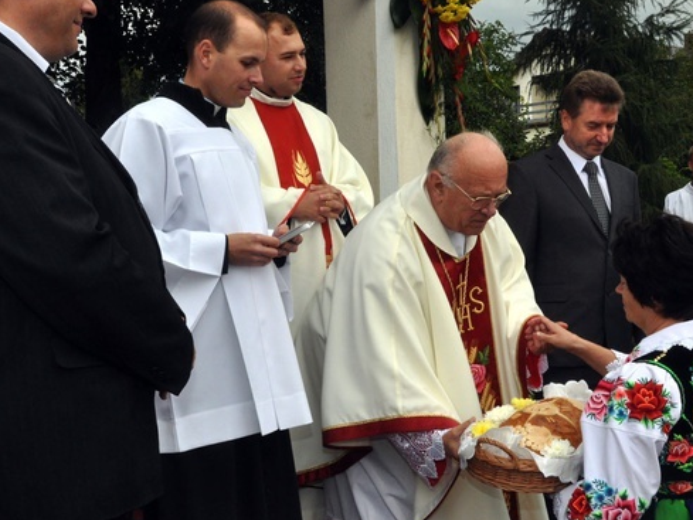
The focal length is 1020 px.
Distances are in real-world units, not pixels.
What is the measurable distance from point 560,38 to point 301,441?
1353 cm

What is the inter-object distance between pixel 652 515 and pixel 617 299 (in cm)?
216

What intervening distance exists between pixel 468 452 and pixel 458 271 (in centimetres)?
103

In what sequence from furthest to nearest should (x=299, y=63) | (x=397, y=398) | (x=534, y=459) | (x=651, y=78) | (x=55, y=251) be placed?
(x=651, y=78) → (x=299, y=63) → (x=397, y=398) → (x=534, y=459) → (x=55, y=251)

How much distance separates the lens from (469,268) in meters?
3.88

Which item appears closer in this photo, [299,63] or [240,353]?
[240,353]

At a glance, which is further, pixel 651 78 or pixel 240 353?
pixel 651 78

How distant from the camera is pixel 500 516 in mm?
3574

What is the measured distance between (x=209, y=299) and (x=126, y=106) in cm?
704

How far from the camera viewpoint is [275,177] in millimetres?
4197

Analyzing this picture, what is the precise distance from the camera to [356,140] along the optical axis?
5136 millimetres

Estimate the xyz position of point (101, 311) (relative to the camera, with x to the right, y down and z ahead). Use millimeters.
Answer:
(-450, 94, 1865)

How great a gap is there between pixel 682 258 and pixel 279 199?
1682 mm

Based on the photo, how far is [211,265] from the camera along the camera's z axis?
2.96m

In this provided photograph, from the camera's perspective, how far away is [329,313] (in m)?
3.73

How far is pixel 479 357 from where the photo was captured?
3.89m

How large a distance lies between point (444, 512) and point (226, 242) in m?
1.29

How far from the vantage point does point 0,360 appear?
1861mm

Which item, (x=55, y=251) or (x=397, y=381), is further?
(x=397, y=381)

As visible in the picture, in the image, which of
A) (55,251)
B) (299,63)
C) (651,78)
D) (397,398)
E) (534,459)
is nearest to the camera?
(55,251)

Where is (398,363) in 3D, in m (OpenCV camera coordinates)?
(0.18, 0.35, 3.43)

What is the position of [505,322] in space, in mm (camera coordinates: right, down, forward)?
(613, 241, 3926)

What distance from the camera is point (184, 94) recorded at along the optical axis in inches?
126
